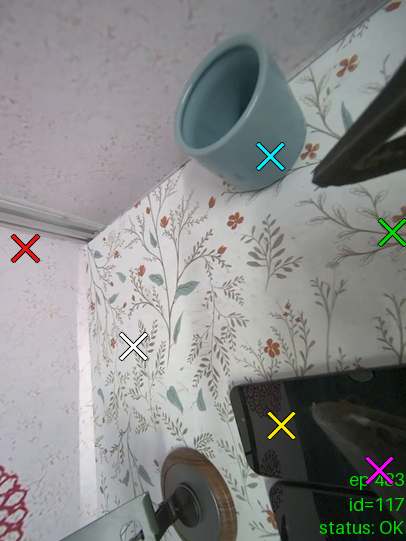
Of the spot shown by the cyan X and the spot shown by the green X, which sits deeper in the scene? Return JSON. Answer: {"value": "spot shown by the cyan X"}
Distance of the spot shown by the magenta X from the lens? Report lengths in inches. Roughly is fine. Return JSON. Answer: {"value_in": 2}
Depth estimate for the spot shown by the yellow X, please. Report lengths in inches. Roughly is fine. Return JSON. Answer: {"value_in": 7}
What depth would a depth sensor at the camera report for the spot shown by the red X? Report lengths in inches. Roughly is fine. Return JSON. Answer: {"value_in": 16}
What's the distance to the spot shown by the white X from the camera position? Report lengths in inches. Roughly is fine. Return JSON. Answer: {"value_in": 12}
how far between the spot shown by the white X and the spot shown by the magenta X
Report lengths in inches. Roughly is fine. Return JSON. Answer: {"value_in": 12}
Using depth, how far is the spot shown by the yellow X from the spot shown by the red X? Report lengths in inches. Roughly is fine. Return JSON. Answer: {"value_in": 19}
